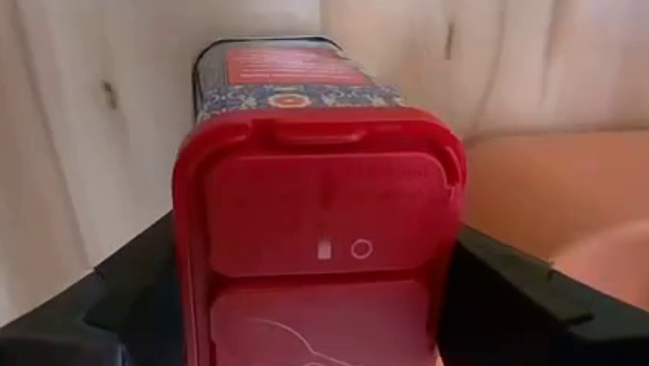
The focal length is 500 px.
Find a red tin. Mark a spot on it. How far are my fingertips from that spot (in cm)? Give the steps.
Where the fingertips would meet: pixel (308, 228), depth ≈ 10.9 cm
Red tin: pixel (315, 241), depth ≈ 7.8 cm
Forward = object depth - fingertip depth = 7.8 - 10.9 = -3.1 cm
Right of the fingertips ≈ -0.2 cm
Down from the fingertips ≈ -0.3 cm
Straight-line distance = √(forward² + right² + down²) = √((-3.1)² + (-0.2)² + (-0.3)²) = 3.1 cm
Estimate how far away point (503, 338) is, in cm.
7.0
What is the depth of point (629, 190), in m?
0.132
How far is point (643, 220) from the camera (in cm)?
11.8
